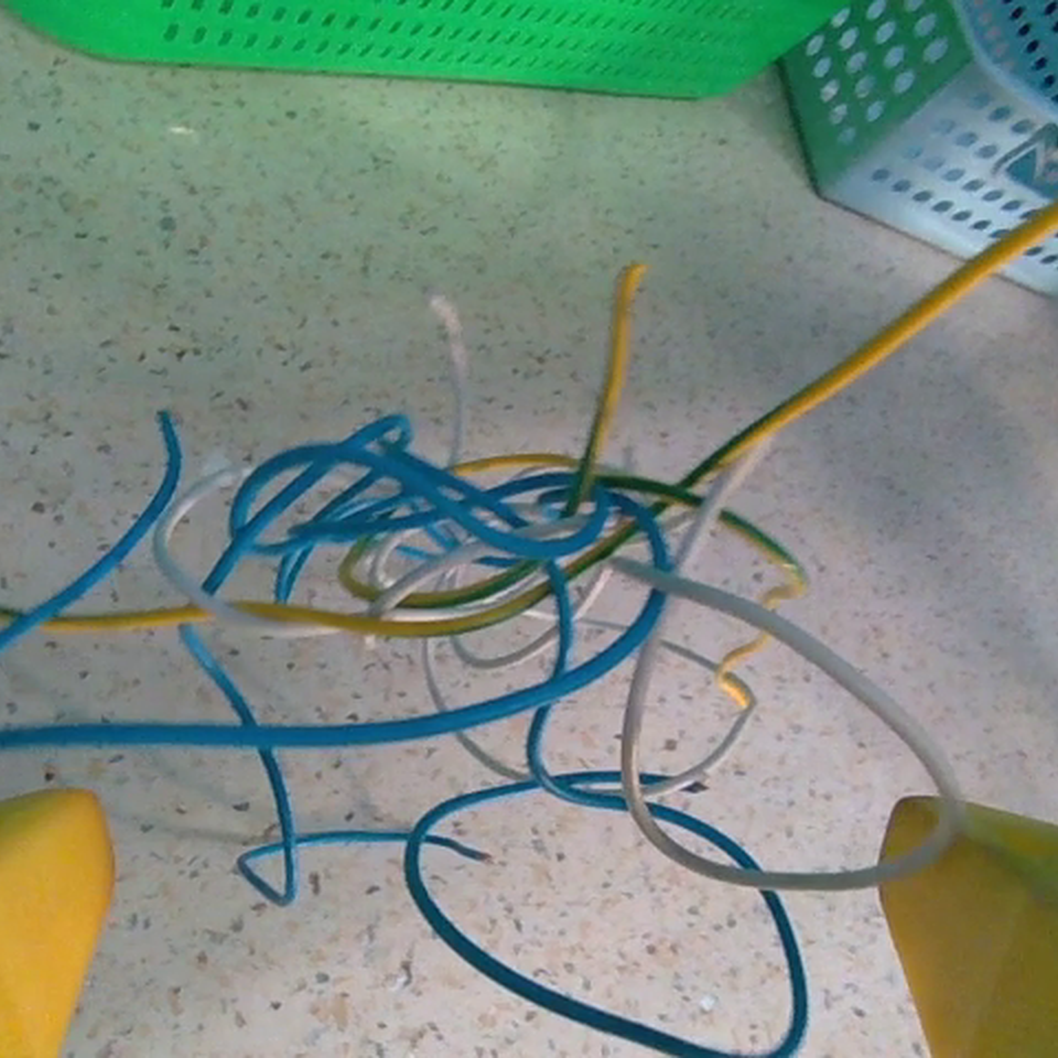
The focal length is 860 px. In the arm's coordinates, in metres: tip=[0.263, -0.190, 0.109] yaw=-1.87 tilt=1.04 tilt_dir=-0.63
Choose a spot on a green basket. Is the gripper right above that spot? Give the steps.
Green basket: at (439, 34)
Spot straight below the gripper: (251, 899)
Error right in the image ≈ 0.014 m
Error up in the image ≈ 0.239 m
Image right, in the arm's axes = (cos(yaw), sin(yaw)) = (cos(-1.87), sin(-1.87)) = (-0.295, -0.956)
Image up, in the arm's axes = (-sin(yaw), cos(yaw)) = (0.956, -0.295)
Move = error right × image right + error up × image up = 0.014 × (-0.295, -0.956) + 0.239 × (0.956, -0.295) = (0.224, -0.084) m
Goal = tip + move = (0.263, -0.190) + (0.224, -0.084) = (0.487, -0.274) m
Distance to move = √(0.224² + (-0.084)²) = 0.239 m
Lined up (within 0.02 m)? 0.239 ≥ 0.02, so no
